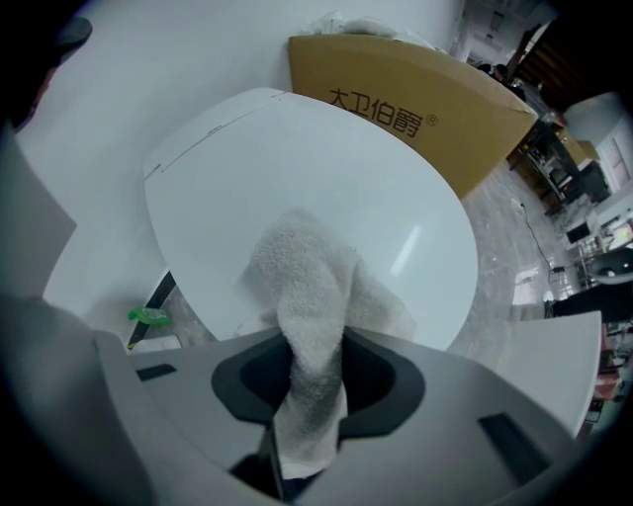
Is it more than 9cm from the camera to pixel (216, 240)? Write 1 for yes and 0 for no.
1
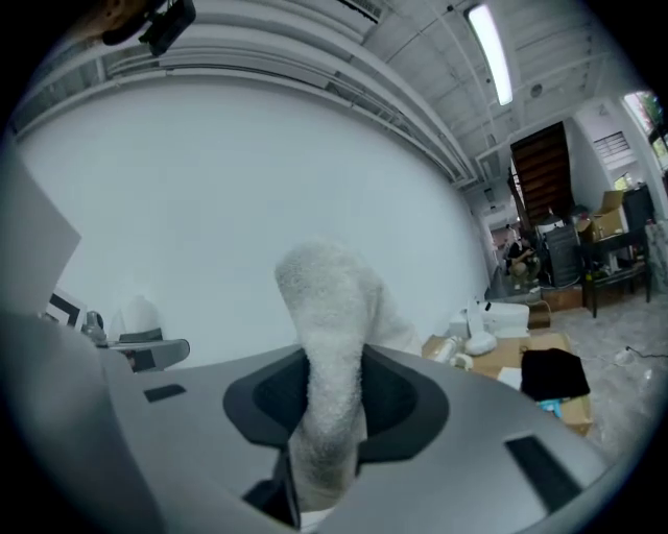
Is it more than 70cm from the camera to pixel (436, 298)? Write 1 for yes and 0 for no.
1
